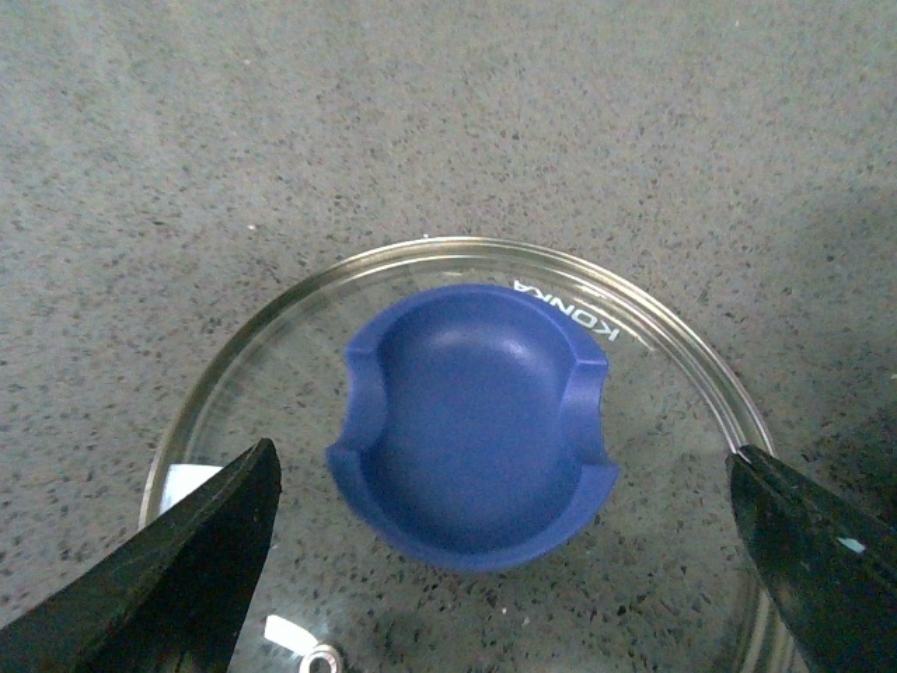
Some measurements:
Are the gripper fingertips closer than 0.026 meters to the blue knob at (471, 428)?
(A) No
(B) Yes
B
